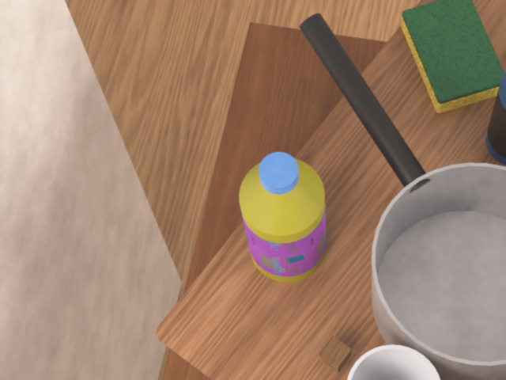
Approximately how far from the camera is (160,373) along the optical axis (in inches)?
75.71

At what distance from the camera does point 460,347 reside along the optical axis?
3.066 feet

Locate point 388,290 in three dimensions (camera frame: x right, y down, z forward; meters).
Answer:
(0.118, 0.088, 0.959)

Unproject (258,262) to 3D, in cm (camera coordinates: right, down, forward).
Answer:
(0.4, 6.3, 95.8)

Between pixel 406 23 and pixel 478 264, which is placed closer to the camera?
pixel 478 264

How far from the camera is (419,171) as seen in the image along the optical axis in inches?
35.57

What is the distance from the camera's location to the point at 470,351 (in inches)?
36.72

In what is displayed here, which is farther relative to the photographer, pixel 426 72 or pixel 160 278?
pixel 160 278

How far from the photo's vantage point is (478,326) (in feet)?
3.087

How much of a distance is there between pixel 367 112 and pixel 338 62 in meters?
0.049

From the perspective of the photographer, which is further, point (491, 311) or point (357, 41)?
point (357, 41)

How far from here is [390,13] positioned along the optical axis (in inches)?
85.75

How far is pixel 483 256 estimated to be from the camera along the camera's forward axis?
3.167 feet

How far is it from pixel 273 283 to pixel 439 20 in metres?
0.297

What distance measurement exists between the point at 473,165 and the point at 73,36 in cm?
49.5

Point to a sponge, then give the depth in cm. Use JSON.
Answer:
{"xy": [452, 53], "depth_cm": 102.3}

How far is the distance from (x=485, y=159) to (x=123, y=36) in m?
1.317

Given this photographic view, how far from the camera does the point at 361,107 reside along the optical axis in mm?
917

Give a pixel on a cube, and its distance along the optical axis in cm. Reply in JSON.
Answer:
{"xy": [334, 354], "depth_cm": 92.4}
